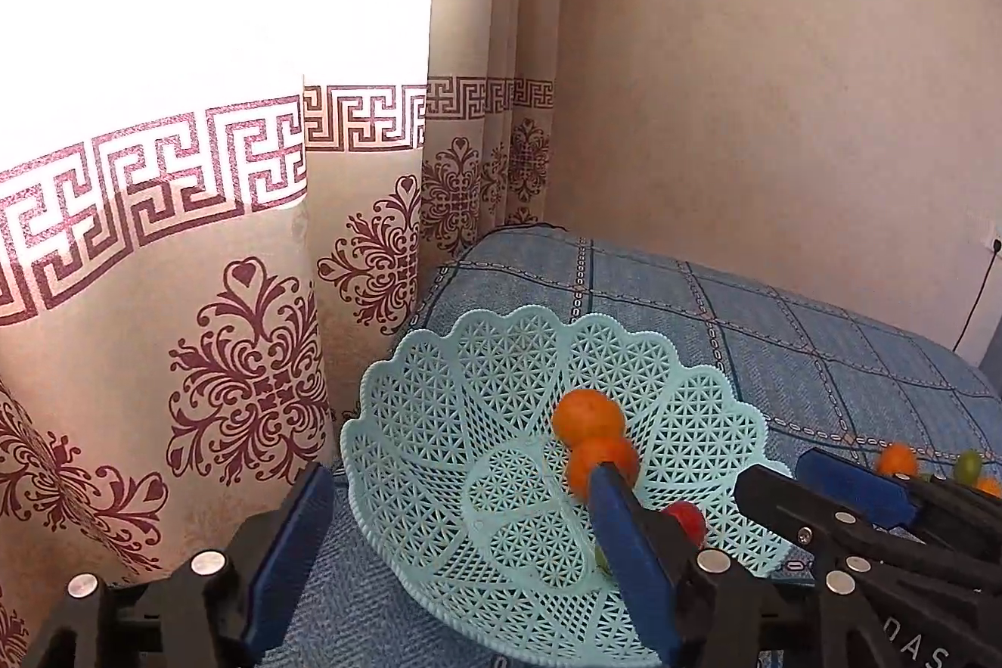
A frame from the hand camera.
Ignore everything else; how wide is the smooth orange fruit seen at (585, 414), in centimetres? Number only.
4.0
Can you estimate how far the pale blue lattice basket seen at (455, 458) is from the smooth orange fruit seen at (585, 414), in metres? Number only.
0.075
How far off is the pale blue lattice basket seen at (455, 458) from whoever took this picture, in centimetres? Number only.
24.8
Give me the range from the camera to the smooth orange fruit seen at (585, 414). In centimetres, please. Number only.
24.7
